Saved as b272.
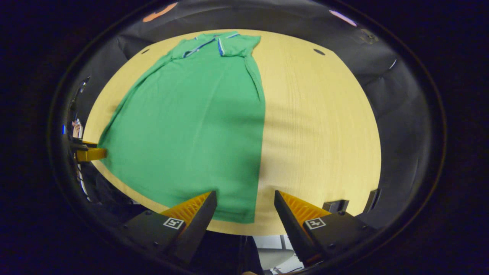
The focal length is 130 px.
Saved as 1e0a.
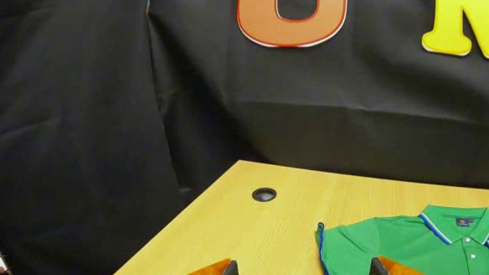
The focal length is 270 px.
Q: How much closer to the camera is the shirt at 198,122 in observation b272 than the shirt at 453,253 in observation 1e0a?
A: 114 millimeters
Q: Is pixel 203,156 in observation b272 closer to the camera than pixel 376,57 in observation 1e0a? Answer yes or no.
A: yes
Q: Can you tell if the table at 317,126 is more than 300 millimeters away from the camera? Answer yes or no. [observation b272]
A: no
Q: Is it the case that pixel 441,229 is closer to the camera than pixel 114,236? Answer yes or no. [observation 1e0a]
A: yes
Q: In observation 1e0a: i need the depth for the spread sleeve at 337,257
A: 356 millimeters
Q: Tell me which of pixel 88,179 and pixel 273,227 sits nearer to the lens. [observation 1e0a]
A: pixel 273,227
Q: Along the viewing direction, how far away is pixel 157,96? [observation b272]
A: 184 millimeters
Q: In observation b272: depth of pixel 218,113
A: 181 millimeters
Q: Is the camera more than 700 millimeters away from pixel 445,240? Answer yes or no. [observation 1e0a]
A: no
